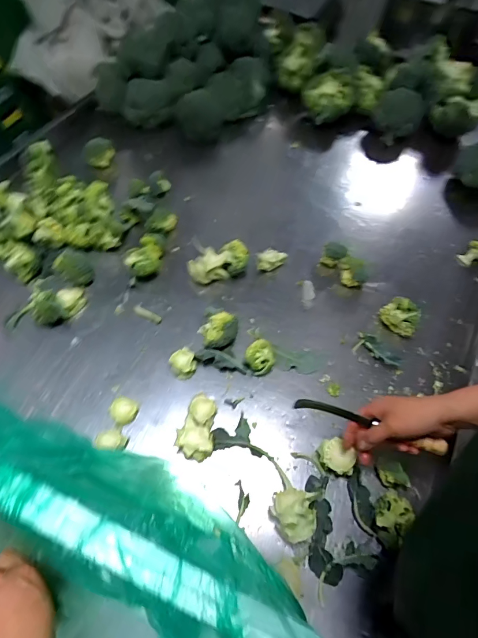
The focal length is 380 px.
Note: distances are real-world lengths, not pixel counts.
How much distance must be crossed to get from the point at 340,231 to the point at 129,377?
563mm

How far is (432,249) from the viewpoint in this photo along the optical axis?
84.9cm

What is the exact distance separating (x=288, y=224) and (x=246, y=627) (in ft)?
2.439

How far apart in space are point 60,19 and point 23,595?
6.093ft

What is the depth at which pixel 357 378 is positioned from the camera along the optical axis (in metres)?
0.675

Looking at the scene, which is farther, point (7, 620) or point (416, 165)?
point (416, 165)

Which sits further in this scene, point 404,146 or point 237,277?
point 404,146

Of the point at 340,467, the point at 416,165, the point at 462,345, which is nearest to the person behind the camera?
the point at 340,467

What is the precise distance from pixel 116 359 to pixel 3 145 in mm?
1372

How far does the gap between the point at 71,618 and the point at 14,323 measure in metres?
0.475

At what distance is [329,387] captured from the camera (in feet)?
2.122

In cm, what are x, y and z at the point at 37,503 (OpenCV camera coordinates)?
(-17.2, 15.7, 30.8)

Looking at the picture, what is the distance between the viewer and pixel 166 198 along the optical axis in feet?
2.862

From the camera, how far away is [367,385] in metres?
0.670

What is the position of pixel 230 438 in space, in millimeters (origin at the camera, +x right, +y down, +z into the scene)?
(-14, 189, 588)

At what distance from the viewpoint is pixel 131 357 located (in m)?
0.663

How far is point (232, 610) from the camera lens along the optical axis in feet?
0.926

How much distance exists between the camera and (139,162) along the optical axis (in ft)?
3.021

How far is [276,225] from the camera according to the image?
85.9cm

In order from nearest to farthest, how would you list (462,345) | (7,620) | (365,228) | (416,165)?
1. (7,620)
2. (462,345)
3. (365,228)
4. (416,165)

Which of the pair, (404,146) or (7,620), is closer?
(7,620)

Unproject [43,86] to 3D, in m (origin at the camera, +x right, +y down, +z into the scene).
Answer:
(-0.775, -0.916, 1.482)

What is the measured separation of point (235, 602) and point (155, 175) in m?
0.802
